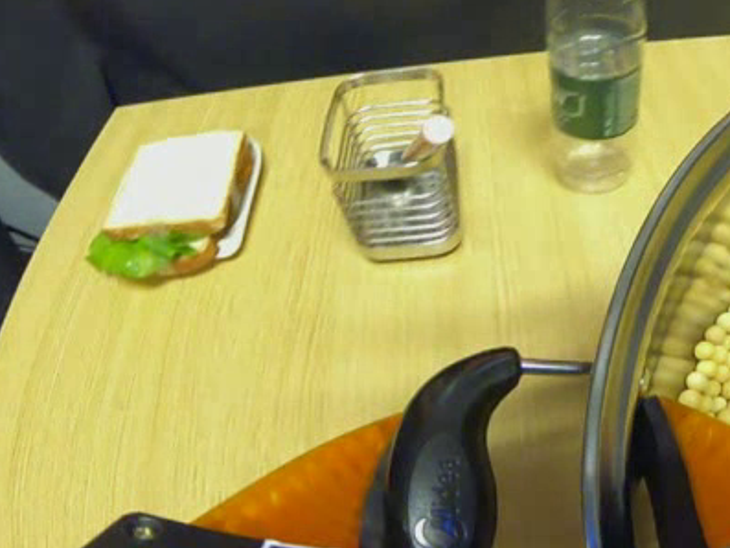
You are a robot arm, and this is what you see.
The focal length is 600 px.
Q: the depth at point <114, 420>? A rough figure will do.
A: ~15 inches
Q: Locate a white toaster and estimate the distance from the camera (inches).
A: There isn't a white toaster in this view.
